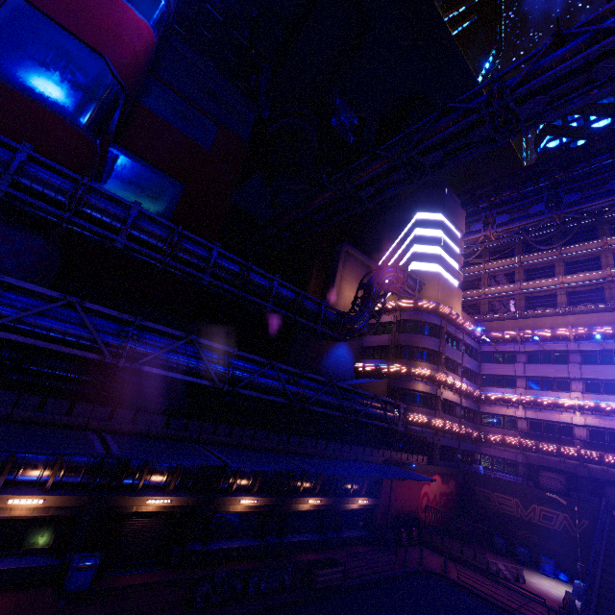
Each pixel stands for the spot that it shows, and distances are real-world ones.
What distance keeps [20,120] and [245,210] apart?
34.7 metres

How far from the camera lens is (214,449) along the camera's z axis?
48.4 feet

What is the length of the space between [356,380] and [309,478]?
53.2 feet

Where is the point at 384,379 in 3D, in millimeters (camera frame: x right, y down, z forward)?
(8506, 7872, 33812)

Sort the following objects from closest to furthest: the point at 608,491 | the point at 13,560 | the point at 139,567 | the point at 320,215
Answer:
the point at 13,560, the point at 139,567, the point at 320,215, the point at 608,491

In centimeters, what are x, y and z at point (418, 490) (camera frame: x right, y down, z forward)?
(1004, 1656, 2781)

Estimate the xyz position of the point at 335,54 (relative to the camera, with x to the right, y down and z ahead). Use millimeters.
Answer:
(4779, -42690, 51844)

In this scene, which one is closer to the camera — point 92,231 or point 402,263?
point 92,231

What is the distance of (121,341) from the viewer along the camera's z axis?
13352mm

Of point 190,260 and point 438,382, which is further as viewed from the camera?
point 438,382

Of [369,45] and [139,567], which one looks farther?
[369,45]

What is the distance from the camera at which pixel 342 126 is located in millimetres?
63312

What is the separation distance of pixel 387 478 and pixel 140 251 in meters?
19.7

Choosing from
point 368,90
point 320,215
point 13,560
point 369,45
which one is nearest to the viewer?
point 13,560

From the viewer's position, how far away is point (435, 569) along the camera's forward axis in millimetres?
21266

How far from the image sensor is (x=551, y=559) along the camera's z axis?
25.1m

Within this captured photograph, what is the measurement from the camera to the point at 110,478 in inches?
546

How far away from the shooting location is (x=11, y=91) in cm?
1619

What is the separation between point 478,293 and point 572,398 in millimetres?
22147

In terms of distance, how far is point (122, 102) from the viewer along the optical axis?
21.6m

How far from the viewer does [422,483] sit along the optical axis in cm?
2831

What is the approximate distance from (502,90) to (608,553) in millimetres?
30775

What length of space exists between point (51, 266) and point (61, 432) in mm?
10145
